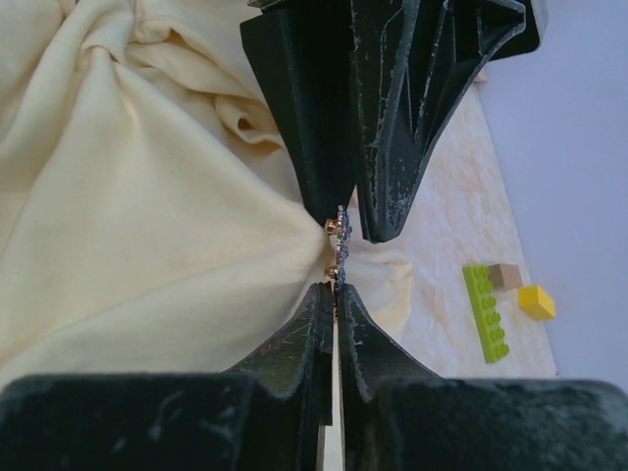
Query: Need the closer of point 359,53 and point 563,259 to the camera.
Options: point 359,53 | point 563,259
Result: point 359,53
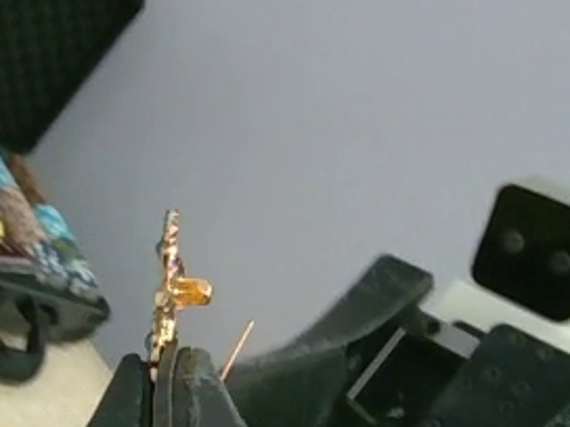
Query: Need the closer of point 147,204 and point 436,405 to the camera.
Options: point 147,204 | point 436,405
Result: point 436,405
